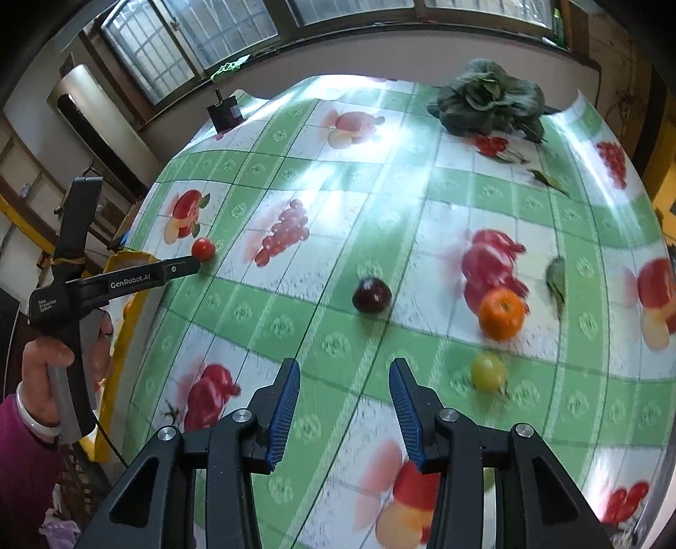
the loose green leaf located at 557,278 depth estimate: 0.165 m
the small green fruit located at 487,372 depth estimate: 0.145 m
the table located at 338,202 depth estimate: 0.269 m
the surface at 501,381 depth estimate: 0.139 m
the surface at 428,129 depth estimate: 0.297 m
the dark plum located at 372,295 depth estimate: 0.188 m
